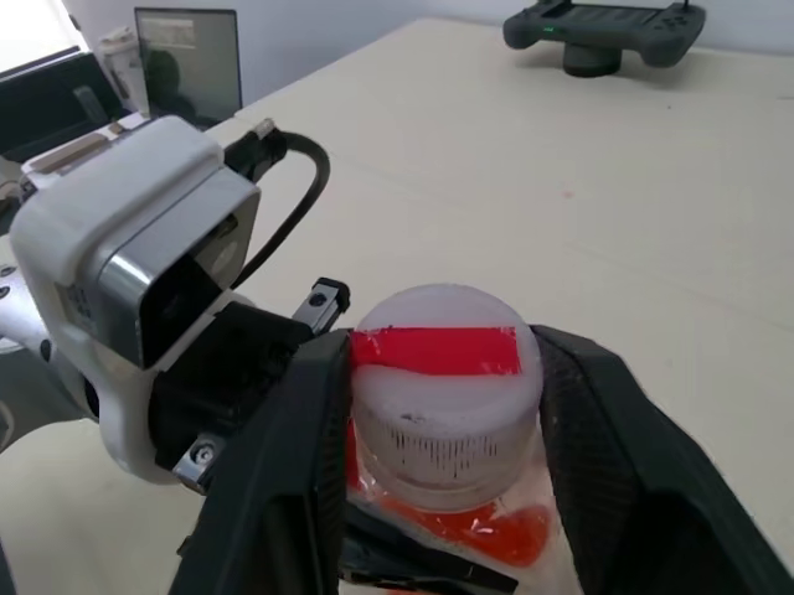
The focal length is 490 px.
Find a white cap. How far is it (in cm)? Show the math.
Location: (442, 439)
Opposite edges: (354, 397), (540, 397)
Span in pixels = 540 - 354 = 186 px
Real span: about 3.4 cm
Distance = focal length * real span / span in pixels = 490 * 3.4 / 186 = 9.0 cm
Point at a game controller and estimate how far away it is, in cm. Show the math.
Location: (597, 34)
Opposite edges: (504, 37), (695, 39)
Span in pixels = sqrt((695 - 504)^2 + (39 - 37)^2) = 191 px
Real span: about 20.1 cm
Distance = focal length * real span / span in pixels = 490 * 20.1 / 191 = 51.6 cm
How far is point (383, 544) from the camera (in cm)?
11.1
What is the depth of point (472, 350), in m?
0.09
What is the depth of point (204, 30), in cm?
89.6
